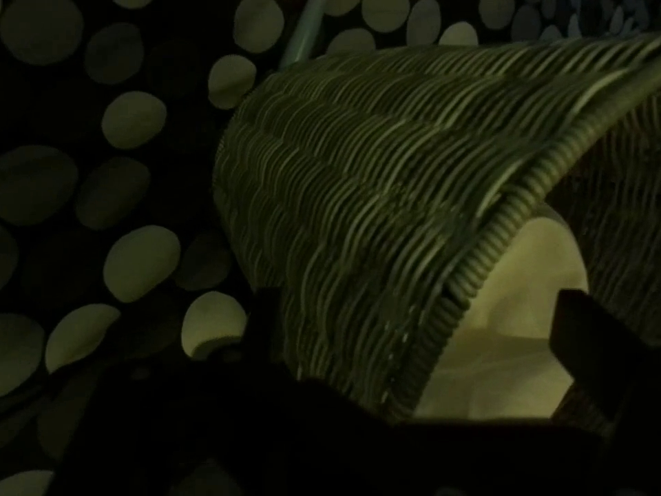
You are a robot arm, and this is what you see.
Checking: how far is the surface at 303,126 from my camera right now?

10.5 inches, roughly.

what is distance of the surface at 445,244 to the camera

About 6.3 inches.

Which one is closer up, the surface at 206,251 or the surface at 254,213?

The surface at 254,213, by the look of it.

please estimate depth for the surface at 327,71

12.0 inches from the camera.

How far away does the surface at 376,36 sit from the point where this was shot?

16.6 inches, roughly.

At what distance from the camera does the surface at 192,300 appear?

The camera is 15.0 inches from the surface at 192,300.

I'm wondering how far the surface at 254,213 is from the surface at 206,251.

Somewhere around 4.5 inches.

